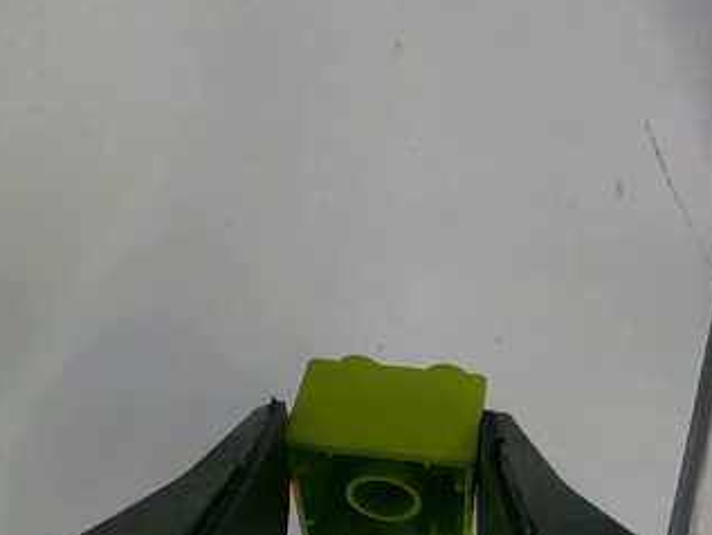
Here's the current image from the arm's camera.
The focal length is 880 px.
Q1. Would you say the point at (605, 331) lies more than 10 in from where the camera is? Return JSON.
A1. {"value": true}

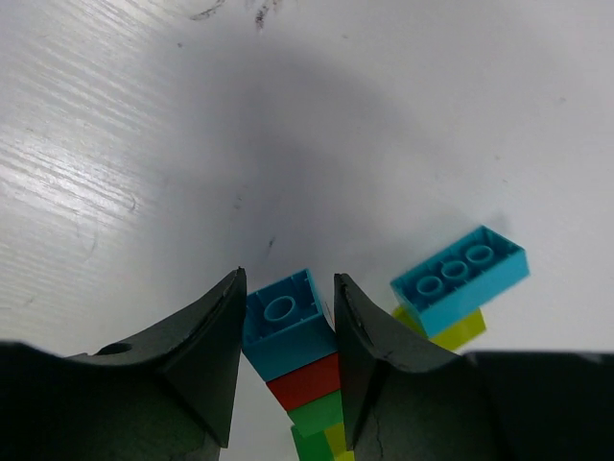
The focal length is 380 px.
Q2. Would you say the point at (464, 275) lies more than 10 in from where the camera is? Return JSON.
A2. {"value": false}

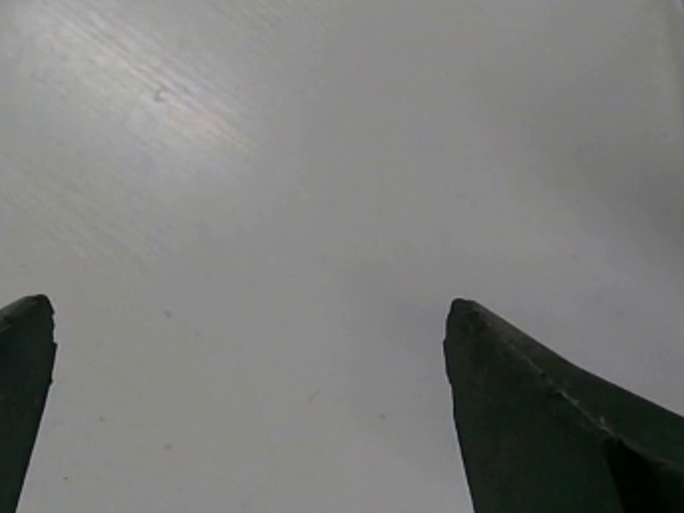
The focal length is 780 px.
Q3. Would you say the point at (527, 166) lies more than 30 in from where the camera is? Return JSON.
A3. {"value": false}

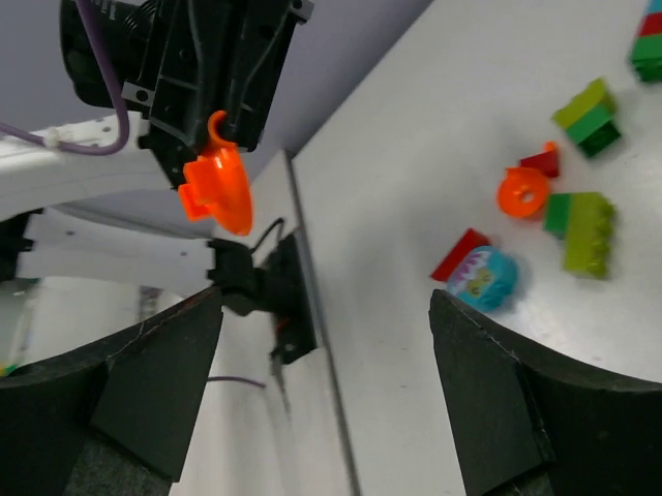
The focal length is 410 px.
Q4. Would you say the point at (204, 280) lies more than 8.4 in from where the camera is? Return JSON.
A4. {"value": true}

